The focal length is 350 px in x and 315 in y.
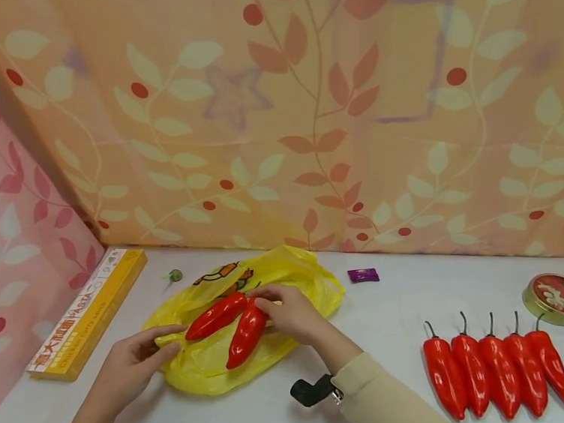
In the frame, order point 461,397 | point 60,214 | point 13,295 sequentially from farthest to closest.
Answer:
point 60,214, point 13,295, point 461,397

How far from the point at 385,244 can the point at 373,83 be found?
36.6 centimetres

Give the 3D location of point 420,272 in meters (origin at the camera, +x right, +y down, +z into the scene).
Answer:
(0.281, 0.136, 0.688)

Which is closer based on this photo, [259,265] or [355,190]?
[355,190]

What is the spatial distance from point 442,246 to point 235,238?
1.410 ft

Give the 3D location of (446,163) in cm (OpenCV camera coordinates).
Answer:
(26.4, -8.6, 55.3)

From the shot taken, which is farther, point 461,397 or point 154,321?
point 154,321

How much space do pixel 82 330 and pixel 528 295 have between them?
78.3 centimetres

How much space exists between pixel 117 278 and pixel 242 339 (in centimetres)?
31.4

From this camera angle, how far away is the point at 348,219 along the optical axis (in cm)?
67.3

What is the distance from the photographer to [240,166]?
59.6 centimetres

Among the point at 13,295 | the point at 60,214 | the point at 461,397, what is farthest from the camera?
the point at 60,214

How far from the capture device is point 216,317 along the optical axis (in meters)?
0.604

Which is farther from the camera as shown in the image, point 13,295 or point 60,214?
point 60,214

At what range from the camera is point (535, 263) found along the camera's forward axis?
0.690 meters

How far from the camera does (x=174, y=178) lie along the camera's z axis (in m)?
0.629

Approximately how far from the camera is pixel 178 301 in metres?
0.596

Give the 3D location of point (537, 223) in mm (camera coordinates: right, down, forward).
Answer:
(479, 25, 632)

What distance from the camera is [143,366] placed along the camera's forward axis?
1.482 ft

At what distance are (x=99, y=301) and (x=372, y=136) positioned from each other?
1.871 ft

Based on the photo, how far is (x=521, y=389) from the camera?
1.556ft

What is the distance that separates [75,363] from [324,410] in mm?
395

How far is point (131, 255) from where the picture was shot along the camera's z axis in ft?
2.423
